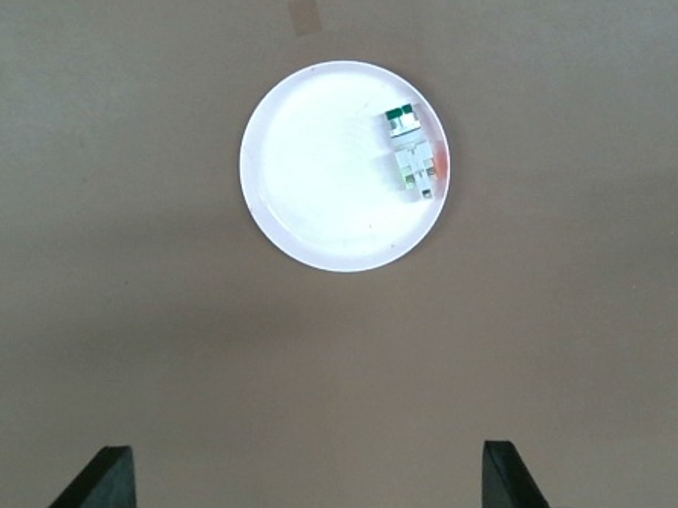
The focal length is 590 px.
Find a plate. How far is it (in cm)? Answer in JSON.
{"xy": [326, 195], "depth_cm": 53.6}
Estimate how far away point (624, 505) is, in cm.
59.0
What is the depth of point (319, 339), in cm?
56.9
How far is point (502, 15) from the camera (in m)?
0.497
